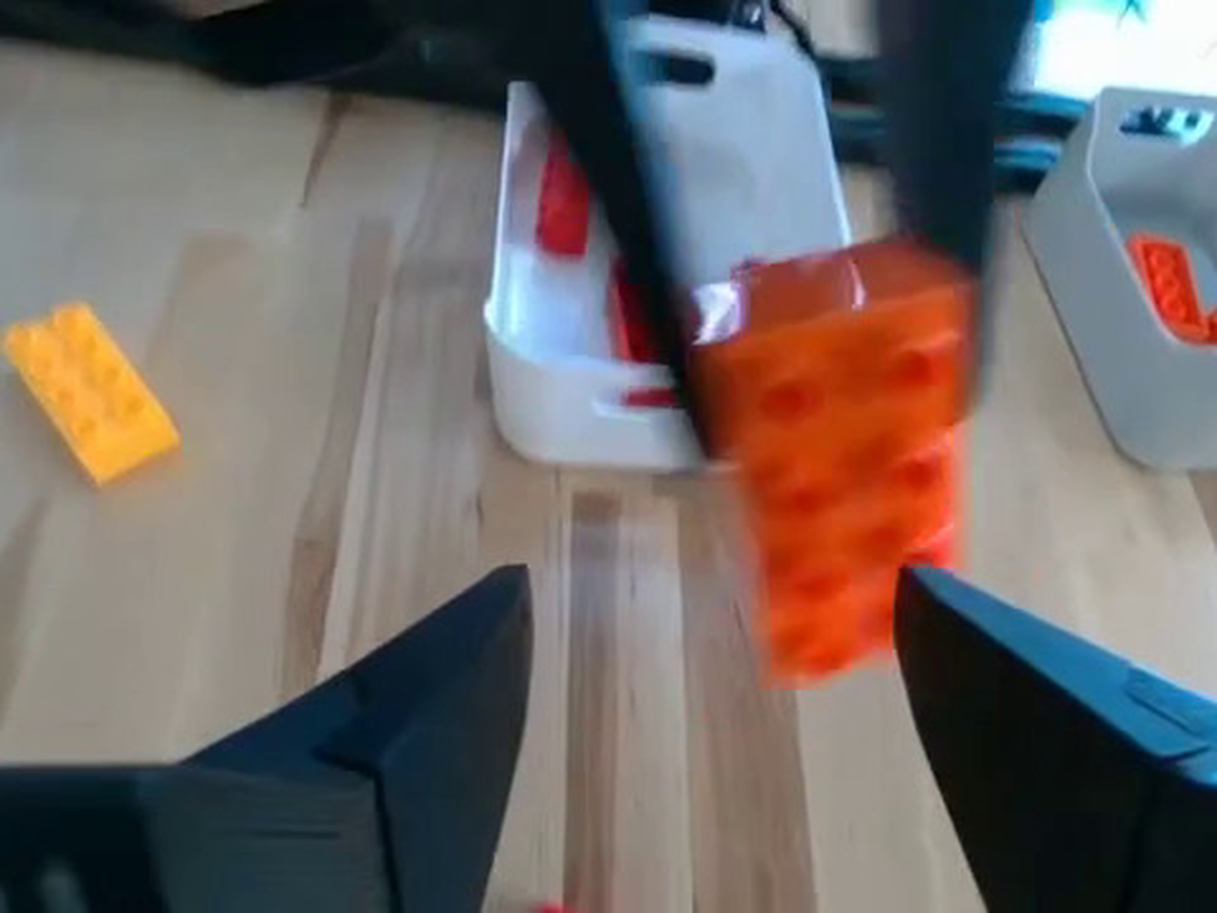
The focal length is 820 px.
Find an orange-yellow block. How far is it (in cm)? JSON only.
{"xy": [84, 384], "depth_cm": 29.5}
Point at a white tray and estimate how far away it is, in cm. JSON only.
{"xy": [739, 128], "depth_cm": 42.7}
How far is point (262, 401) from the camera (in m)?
0.328
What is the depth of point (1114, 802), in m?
0.064
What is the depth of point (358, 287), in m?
0.364
